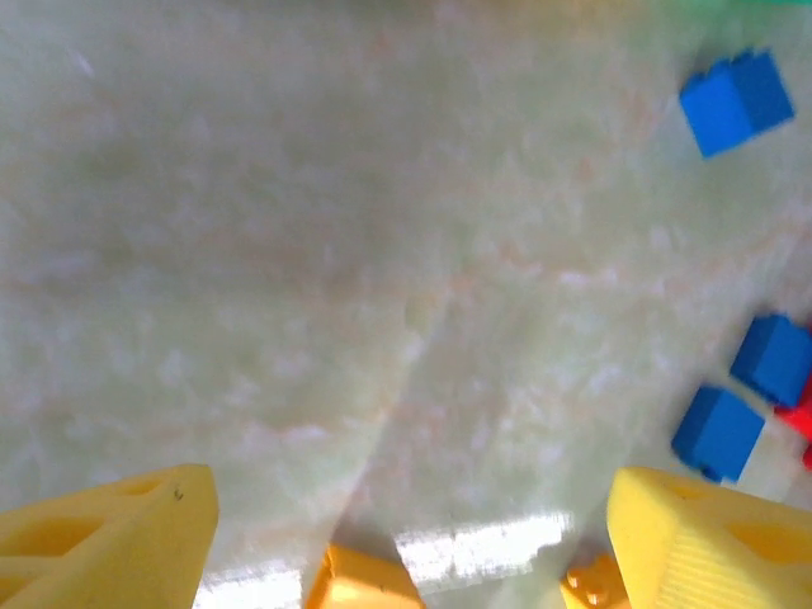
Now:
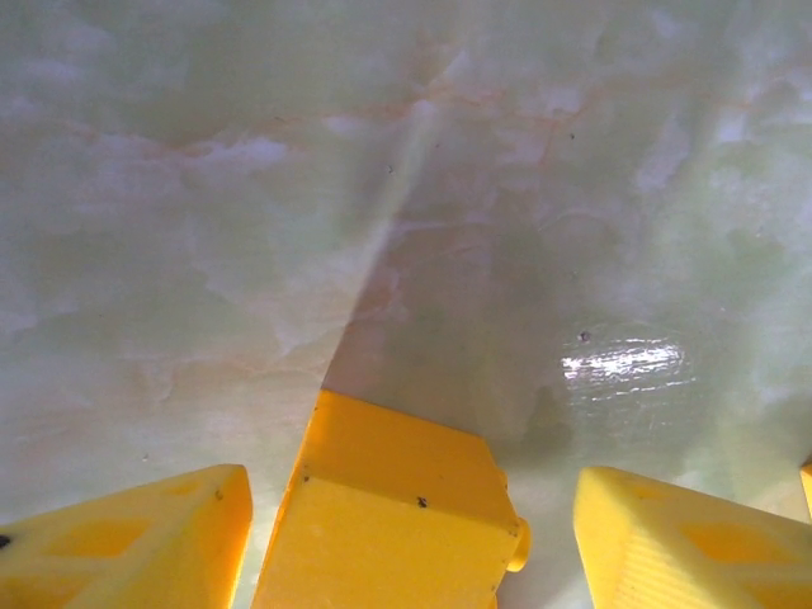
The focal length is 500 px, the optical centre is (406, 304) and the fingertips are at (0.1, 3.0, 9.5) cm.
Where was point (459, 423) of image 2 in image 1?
[394, 561]
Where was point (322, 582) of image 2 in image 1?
out of view
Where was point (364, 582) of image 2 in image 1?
out of view
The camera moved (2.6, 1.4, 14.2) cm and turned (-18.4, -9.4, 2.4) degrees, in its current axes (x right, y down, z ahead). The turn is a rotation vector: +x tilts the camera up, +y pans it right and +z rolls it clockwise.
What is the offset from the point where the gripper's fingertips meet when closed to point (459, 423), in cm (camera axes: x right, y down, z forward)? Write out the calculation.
In image 1: (394, 561)
Lens distortion: too large to triangulate
Estimated depth ≈ 11.0 cm
Right of the camera = (x - centre x) × depth / focal length = (459 - 406) × 11.0 / 500 = 1.2 cm
Down from the camera = (y - centre y) × depth / focal length = (423 - 304) × 11.0 / 500 = 2.6 cm
Offset = (right, down, depth) - fingertips = (1.2, 2.6, 11.0) - (0.1, 3.0, 9.5) = (1.1, -0.4, 1.5) cm
Would closing now pinch that exact spot? maybe
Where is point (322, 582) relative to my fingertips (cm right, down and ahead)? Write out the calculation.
In image 1: out of view, so can't triangulate
Estimated depth ≈ 8.1 cm
Right of the camera = (x - centre x) × depth / focal length = (322 - 406) × 8.1 / 500 = -1.4 cm
Down from the camera = (y - centre y) × depth / focal length = (582 - 304) × 8.1 / 500 = 4.5 cm
Offset = (right, down, depth) - fingertips = (-1.4, 4.5, 8.1) - (0.1, 3.0, 9.5) = (-1.5, 1.5, -1.4) cm
Would closing now pinch that exact spot? yes
